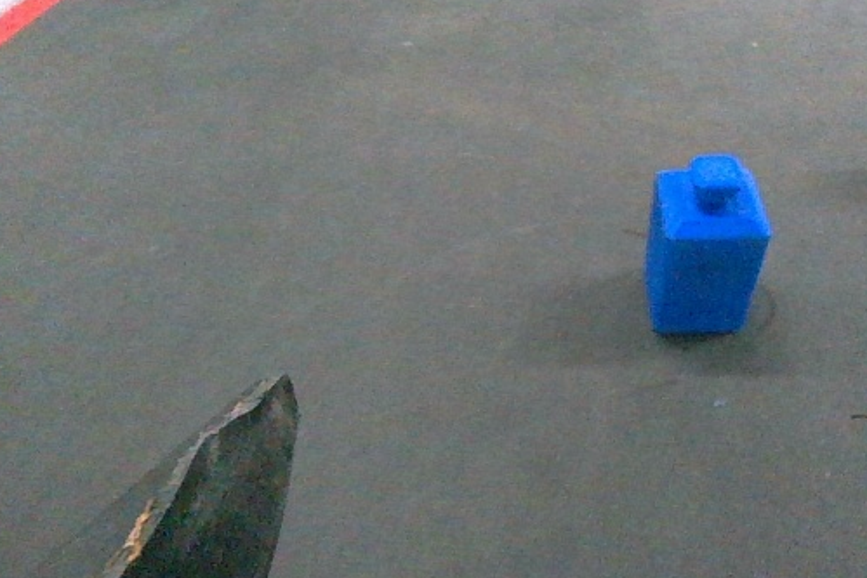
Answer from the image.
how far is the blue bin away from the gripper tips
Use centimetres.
22.5 cm.
